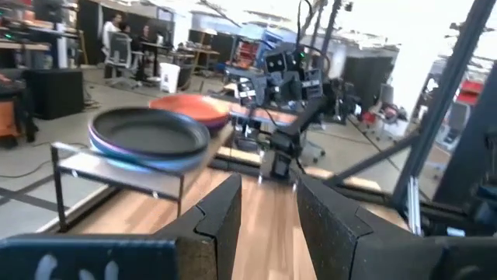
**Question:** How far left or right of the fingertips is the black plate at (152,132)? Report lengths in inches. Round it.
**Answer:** left by 8

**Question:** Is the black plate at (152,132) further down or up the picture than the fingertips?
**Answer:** up

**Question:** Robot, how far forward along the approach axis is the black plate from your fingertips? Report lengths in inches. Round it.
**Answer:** 14

